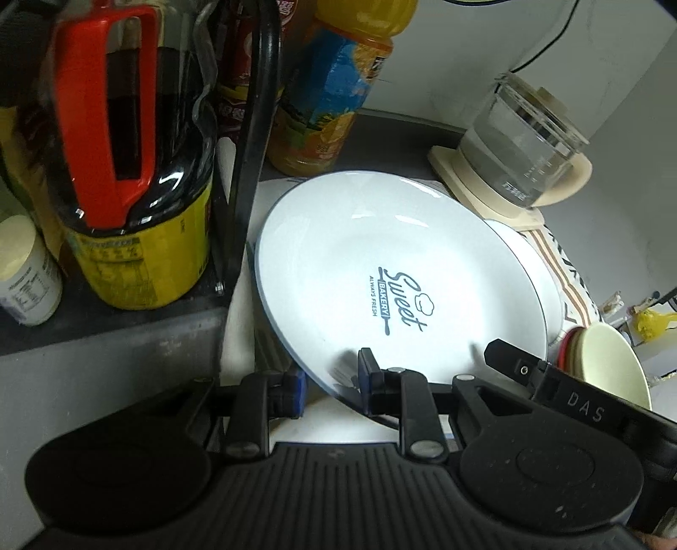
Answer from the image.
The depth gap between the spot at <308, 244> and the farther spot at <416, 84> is 182 mm.
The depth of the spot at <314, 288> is 182 mm.
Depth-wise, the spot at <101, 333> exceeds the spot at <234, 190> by 47 mm.
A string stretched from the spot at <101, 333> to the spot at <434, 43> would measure 483 mm.
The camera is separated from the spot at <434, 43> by 310 mm.
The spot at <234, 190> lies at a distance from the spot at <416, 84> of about 372 mm.
